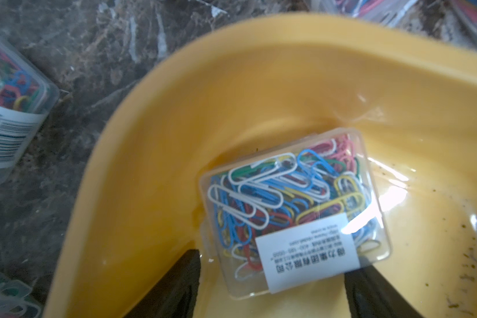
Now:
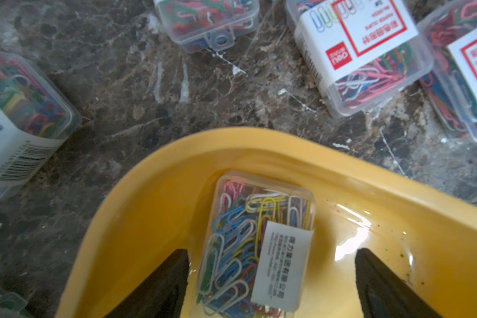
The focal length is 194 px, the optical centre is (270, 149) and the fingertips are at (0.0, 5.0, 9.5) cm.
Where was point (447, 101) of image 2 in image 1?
out of view
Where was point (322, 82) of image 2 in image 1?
out of view
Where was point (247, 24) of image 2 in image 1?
out of view
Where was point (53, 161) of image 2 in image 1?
[37, 141]
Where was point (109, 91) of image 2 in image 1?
[83, 58]
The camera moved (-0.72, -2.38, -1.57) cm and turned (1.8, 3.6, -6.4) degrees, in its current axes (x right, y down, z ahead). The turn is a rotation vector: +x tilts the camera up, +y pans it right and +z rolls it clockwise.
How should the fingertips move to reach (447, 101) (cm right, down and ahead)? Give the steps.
Same point in image 1: out of view, so can't triangulate
Depth ≈ 10.9 cm
Right of the camera = (x - centre x) · depth / focal length = (447 - 270) · 10.9 / 194 = 9.9 cm
Down from the camera = (y - centre y) · depth / focal length = (101 - 149) · 10.9 / 194 = -2.7 cm
Offset = (right, down, depth) - fingertips = (9.9, -2.7, 10.9) - (0.0, 5.0, 9.5) = (9.9, -7.7, 1.4) cm
Between the fingers? no
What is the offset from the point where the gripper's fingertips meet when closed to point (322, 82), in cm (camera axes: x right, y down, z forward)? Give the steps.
Same point in image 1: out of view, so can't triangulate
Depth ≈ 10.2 cm
Right of the camera ≈ 2.7 cm
Down from the camera ≈ -3.3 cm
Offset = (right, down, depth) - fingertips = (2.7, -3.3, 10.2) - (0.0, 5.0, 9.5) = (2.7, -8.3, 0.7) cm
Between the fingers? no
